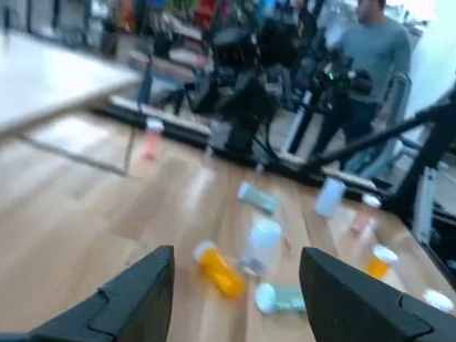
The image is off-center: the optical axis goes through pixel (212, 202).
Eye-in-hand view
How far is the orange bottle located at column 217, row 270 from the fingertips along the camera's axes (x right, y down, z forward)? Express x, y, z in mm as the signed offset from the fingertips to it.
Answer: (-4, 54, 274)
